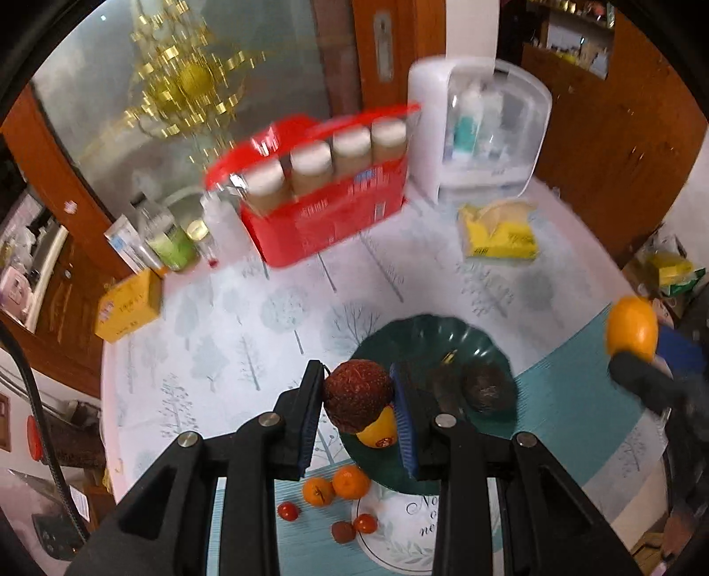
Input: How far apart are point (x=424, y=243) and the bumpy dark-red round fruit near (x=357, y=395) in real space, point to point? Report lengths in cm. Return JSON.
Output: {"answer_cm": 41.3}
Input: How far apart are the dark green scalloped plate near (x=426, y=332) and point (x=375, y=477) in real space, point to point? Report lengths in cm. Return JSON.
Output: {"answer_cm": 20.5}
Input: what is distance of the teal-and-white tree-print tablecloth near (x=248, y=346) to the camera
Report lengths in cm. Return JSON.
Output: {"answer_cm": 40.2}
